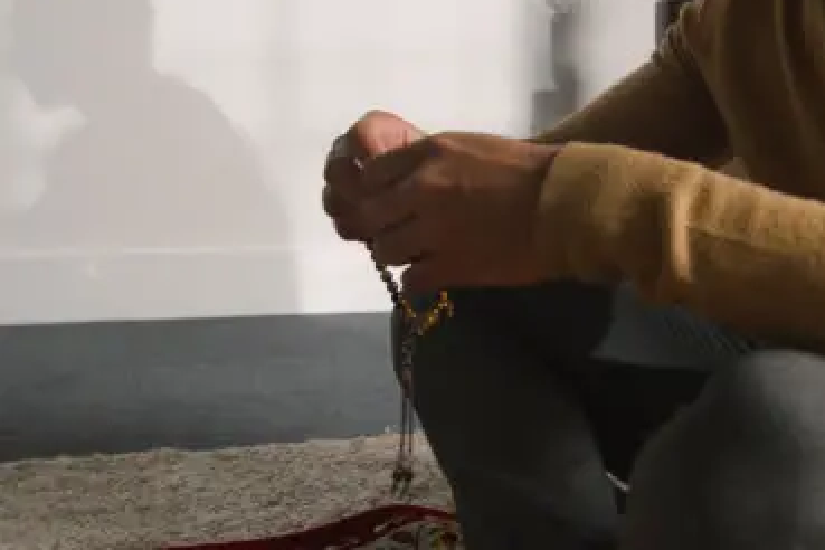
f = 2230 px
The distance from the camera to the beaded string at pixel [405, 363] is 51 inches.
